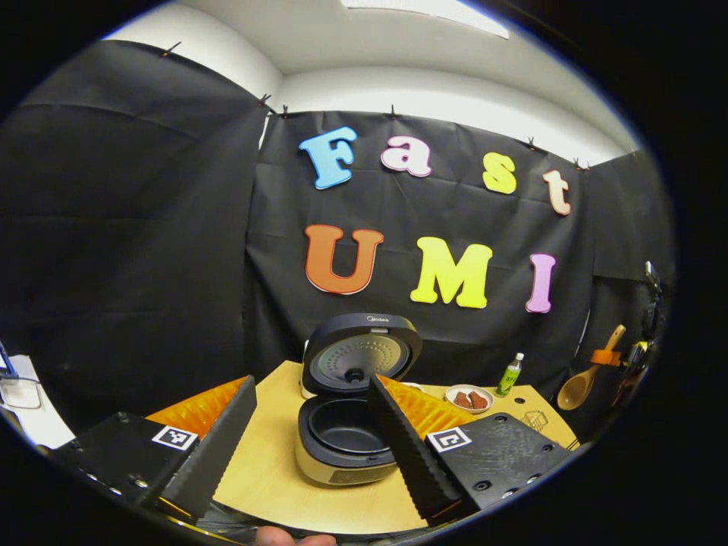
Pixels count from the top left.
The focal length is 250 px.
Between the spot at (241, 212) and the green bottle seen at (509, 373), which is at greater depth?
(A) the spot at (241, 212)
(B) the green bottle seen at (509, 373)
(A) the spot at (241, 212)
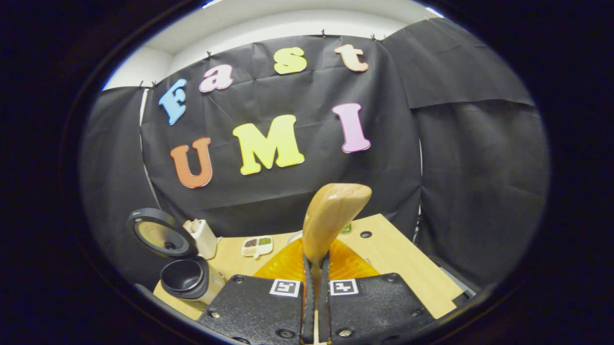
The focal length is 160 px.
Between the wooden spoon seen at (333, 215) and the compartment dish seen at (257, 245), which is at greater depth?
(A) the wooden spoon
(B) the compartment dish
(B) the compartment dish
